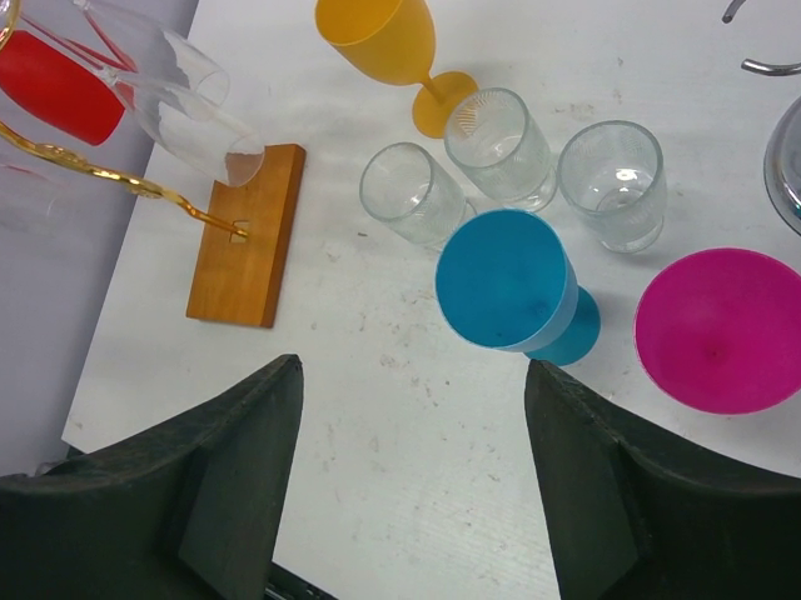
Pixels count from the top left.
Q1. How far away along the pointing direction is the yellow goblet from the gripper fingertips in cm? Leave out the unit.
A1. 32.9

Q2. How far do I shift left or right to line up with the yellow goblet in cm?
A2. 3.0 to the left

